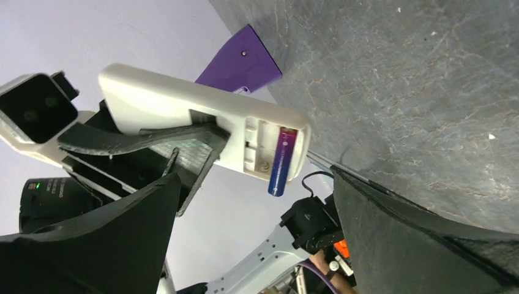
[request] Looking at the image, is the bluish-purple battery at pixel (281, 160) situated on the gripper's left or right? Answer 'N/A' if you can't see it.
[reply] Right
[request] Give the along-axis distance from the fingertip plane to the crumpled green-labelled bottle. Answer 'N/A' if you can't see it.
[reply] N/A
